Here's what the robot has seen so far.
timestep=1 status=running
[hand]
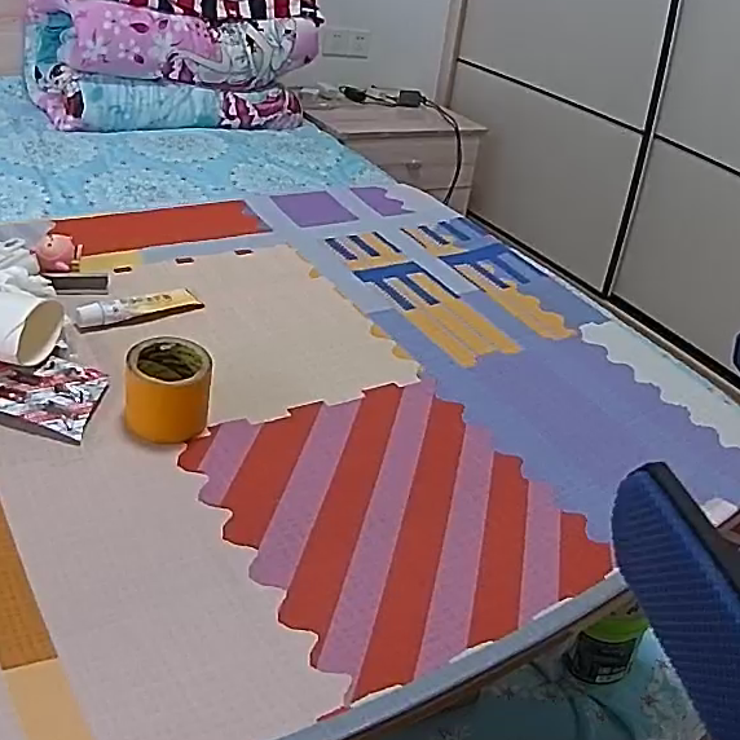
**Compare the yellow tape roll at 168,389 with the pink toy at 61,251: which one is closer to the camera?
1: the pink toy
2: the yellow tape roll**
2

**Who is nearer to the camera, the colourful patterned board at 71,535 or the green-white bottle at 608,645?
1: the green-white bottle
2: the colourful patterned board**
2

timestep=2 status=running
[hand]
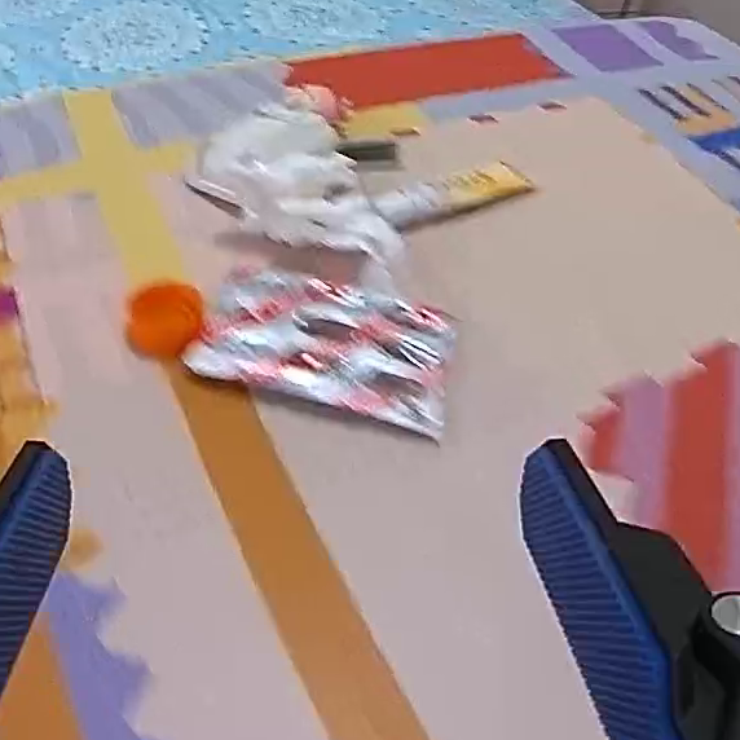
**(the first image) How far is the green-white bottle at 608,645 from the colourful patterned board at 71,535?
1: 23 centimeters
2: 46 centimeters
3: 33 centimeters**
2

